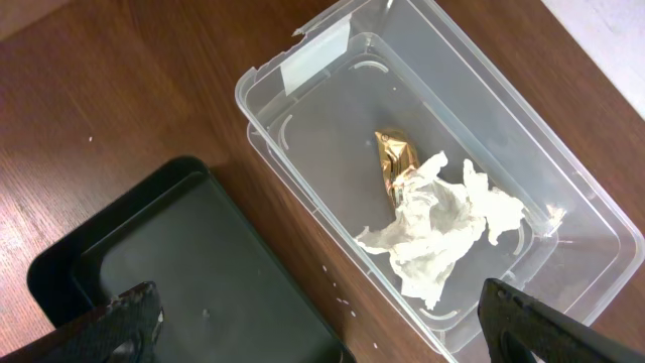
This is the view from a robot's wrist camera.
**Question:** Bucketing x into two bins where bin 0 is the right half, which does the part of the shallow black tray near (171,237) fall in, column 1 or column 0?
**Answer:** column 1

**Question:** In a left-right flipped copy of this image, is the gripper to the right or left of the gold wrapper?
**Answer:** right

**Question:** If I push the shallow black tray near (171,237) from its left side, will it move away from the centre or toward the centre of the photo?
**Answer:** toward the centre

